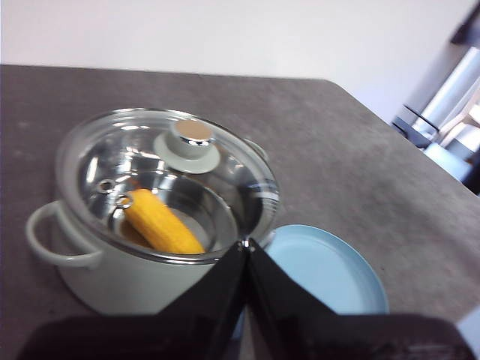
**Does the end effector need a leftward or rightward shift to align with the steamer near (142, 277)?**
From what I can see, left.

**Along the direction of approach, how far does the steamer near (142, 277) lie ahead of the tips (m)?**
It's 0.133 meters.

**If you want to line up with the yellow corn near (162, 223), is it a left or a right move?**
Left, judging by the image.

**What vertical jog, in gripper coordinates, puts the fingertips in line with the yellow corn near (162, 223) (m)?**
Move the gripper 0.105 meters down.

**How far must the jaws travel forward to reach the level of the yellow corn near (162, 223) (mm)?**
Estimated 220 millimeters.

